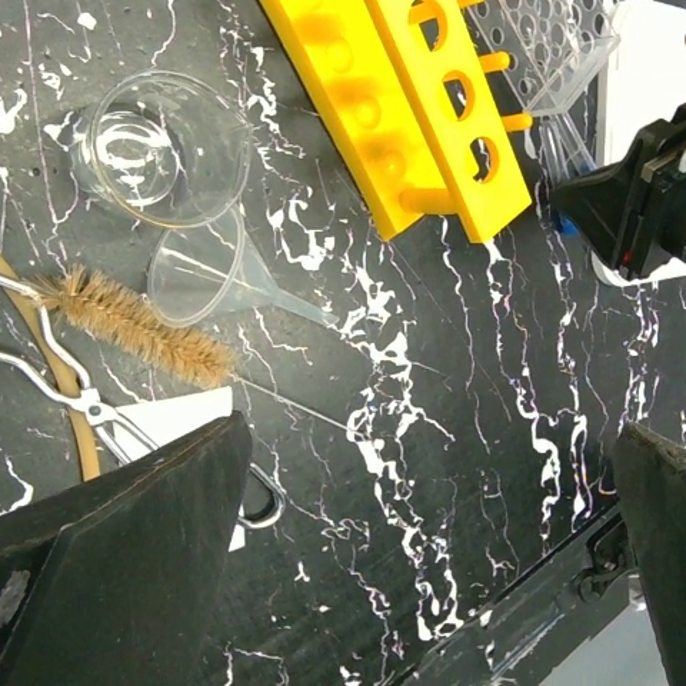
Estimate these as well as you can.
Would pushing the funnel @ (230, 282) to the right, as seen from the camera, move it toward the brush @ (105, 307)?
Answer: no
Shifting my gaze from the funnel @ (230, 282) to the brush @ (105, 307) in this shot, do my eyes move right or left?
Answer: left
